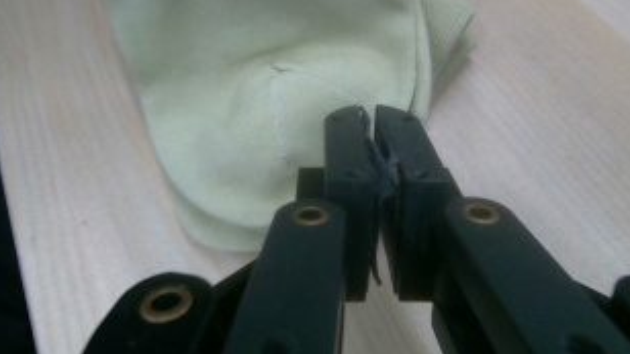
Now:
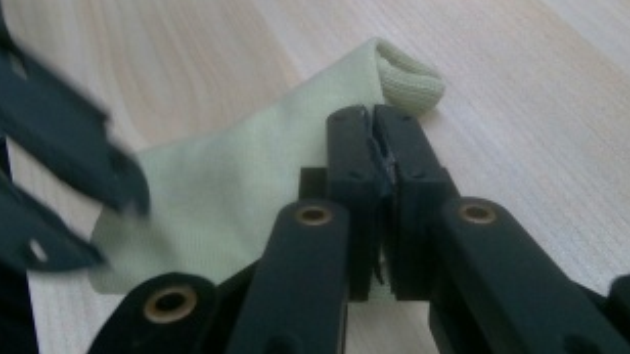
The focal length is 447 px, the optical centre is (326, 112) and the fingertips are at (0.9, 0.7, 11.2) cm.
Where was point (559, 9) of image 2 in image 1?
out of view
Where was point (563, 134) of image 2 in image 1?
[588, 116]
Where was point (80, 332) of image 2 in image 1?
[82, 314]
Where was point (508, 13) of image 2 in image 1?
out of view
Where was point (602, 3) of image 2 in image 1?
out of view
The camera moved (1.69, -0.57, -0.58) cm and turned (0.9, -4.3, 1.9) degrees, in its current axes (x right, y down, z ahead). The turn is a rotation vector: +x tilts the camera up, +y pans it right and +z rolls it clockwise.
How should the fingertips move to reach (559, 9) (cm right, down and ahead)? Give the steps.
Match in image 1: out of view, so can't triangulate
Depth ≈ 14.5 cm
Right of the camera = (x − centre x) × depth ÷ focal length = (559 − 326) × 14.5 ÷ 447 = 7.6 cm
Down from the camera = (y − centre y) × depth ÷ focal length = (9 − 112) × 14.5 ÷ 447 = -3.3 cm
From the fingertips = (right, down, depth) − fingertips = (7.6, -3.3, 14.5) − (0.9, 0.7, 11.2) = (6.7, -4.0, 3.3) cm
Between the fingers? no
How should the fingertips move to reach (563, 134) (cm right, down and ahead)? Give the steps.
Match in image 1: (588, 116)
Lens distortion: small
Corrected for the turn = (588, 116) rotated by (-0.9, 4.3, -1.9) degrees = (635, 114)
Disparity in x = 635 − 563 = 72 px
Pixels from centre = 635 − 326 = 309 px
Depth = (focal length × move right − pixels from centre × move ahead) ÷ disparity = (447 × 1.69 − 309 × (-0.58)) ÷ 72 = (755.43 − (-179.22)) ÷ 72 = 934.65 ÷ 72 = 13.0 cm
Right of the camera = (x − centre x) × depth ÷ focal length = (563 − 326) × 13.0 ÷ 447 = 6.9 cm
Down from the camera = (y − centre y) × depth ÷ focal length = (134 − 112) × 13.0 ÷ 447 = 0.6 cm
From the fingertips = (right, down, depth) − fingertips = (6.9, 0.6, 13.0) − (0.9, 0.7, 11.2) = (6.0, -0.1, 1.8) cm
Between the fingers? no
